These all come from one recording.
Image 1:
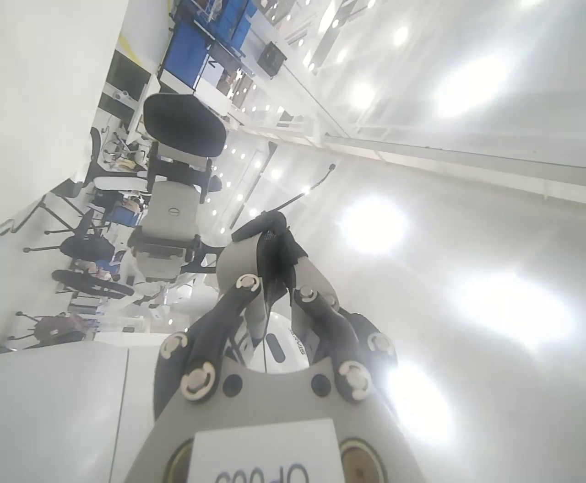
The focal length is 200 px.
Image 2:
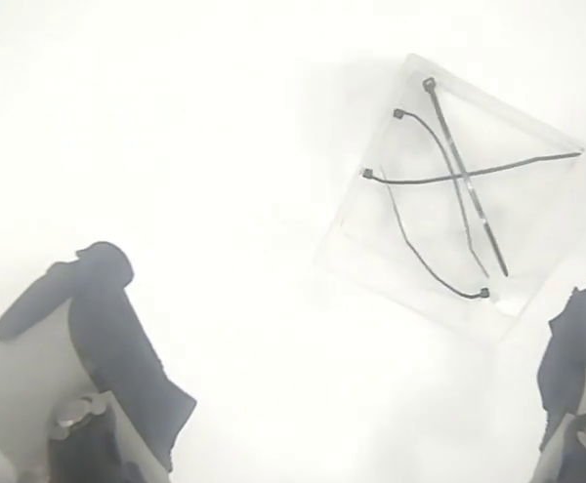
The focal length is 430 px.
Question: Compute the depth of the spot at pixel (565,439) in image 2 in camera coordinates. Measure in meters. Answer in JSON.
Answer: {"answer_m": 0.07}

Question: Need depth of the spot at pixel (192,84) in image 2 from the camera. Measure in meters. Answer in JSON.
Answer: {"answer_m": 0.23}

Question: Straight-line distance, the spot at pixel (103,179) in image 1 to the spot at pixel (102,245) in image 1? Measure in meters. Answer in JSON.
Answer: {"answer_m": 1.30}

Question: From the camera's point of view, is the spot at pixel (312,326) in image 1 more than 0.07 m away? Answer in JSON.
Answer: {"answer": true}

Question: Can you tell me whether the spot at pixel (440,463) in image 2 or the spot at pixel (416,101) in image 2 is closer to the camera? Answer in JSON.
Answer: {"answer": "spot at pixel (416,101) in image 2"}

